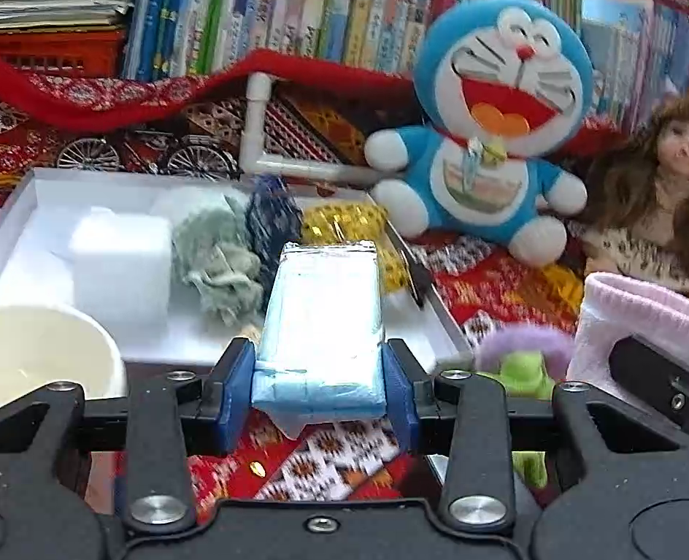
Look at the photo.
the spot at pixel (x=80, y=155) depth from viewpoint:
47.5 cm
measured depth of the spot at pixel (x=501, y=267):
50.4 cm
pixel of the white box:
(x=32, y=227)
